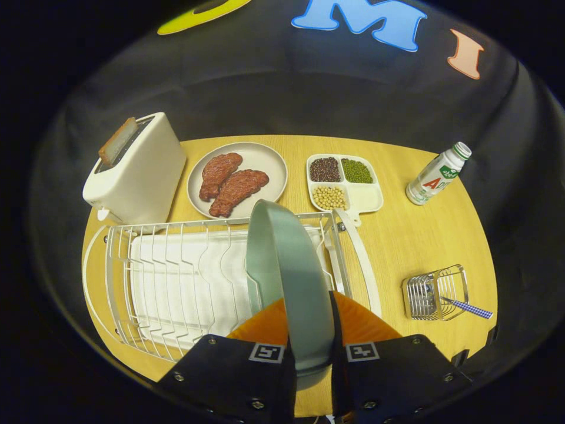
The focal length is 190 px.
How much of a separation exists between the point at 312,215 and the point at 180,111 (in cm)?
49.3

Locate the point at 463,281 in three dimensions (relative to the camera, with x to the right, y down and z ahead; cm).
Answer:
(28.1, 12.7, 18.4)

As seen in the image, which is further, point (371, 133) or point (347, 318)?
point (371, 133)

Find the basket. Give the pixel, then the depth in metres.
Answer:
[435,292], 0.183 metres

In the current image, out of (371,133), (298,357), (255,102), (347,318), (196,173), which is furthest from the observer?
(371,133)

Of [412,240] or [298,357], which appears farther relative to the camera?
[412,240]

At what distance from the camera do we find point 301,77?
37.2cm

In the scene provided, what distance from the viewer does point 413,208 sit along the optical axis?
364mm

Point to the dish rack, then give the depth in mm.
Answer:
(170, 276), 269 mm

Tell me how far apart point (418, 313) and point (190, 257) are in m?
0.389

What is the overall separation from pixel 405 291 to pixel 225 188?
0.387 metres

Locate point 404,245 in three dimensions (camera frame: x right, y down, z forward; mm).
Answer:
(236, 74, 317)

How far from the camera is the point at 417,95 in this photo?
370 mm

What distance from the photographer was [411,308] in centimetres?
23.0

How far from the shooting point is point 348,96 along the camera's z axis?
42.5 cm

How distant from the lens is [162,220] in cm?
30.4

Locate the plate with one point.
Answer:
[288,265]

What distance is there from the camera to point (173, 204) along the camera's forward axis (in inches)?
13.84

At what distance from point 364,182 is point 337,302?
0.326m

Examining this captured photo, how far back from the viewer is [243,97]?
41.8 centimetres
